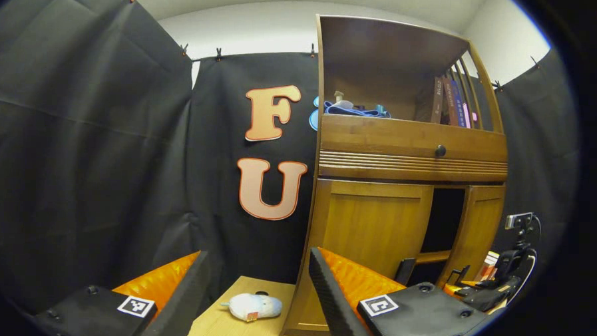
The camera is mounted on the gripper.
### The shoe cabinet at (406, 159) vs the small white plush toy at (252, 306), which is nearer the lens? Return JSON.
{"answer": "shoe cabinet"}

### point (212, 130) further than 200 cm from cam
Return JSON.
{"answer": false}

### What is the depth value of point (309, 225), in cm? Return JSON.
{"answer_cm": 46.6}

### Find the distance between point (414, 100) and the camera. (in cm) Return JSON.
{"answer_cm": 81.4}

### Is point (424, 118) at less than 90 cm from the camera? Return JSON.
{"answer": true}

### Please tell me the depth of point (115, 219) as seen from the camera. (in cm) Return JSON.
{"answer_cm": 51.3}

